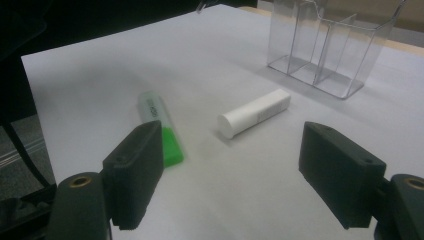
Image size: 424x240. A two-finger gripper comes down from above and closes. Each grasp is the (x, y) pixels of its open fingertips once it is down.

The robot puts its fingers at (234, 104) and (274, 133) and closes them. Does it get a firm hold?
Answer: Yes

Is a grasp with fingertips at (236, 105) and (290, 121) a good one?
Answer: Yes

